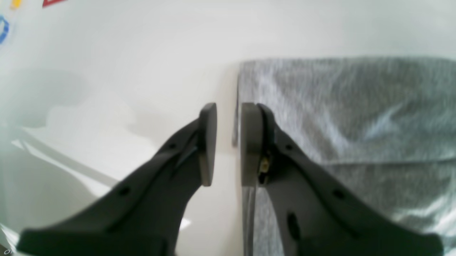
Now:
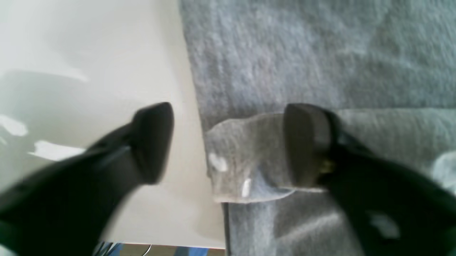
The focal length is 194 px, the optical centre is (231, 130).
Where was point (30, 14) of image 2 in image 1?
[112, 95]
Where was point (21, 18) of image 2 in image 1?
[104, 96]
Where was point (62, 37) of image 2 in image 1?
[133, 115]
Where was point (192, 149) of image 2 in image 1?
[214, 214]
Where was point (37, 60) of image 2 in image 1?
[106, 126]
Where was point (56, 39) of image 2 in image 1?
[128, 115]
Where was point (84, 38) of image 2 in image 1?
[150, 119]
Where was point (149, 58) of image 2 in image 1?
hidden
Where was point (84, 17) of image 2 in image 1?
[154, 106]
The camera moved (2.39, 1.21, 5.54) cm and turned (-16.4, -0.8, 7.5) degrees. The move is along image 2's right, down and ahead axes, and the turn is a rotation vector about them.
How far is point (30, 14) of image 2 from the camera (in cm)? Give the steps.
Match in image 1: (112, 95)
Lens distortion: too large to triangulate
Depth by eye ≈ 16.2 cm
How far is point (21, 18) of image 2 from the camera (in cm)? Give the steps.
Match in image 1: (104, 96)
Lens distortion: too large to triangulate
Depth by eye ≈ 16.6 cm
